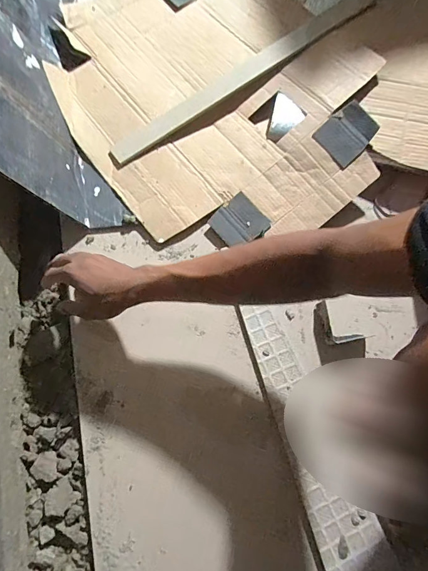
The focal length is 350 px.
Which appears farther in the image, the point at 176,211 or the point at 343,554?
the point at 176,211

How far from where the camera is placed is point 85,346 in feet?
1.770

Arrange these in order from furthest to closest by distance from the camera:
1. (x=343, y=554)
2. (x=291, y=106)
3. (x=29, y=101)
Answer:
1. (x=291, y=106)
2. (x=29, y=101)
3. (x=343, y=554)

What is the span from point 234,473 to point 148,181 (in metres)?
0.498

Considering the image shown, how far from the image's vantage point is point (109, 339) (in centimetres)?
54.0

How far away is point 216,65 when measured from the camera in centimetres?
70.8

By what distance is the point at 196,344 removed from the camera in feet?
1.813

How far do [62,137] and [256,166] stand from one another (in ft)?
1.113

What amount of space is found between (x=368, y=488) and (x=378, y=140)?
57.0 centimetres

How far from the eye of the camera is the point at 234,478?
49.0 cm

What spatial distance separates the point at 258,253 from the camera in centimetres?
40.6

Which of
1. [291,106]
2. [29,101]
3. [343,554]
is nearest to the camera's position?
[343,554]

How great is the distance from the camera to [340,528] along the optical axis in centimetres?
46.4

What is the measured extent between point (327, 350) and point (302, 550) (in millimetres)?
284

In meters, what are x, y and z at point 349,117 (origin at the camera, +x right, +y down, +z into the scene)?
(0.237, -0.292, 0.636)

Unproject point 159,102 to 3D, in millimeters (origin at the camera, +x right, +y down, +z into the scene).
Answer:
(-104, -345, 688)

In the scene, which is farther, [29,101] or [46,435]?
[29,101]

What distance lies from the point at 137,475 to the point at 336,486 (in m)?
0.287

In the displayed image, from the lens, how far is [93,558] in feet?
1.446

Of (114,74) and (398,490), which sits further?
(114,74)

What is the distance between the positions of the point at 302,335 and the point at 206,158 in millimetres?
358

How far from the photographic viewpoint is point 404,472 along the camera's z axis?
0.482m

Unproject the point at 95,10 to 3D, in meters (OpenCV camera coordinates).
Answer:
(-0.241, -0.552, 0.744)
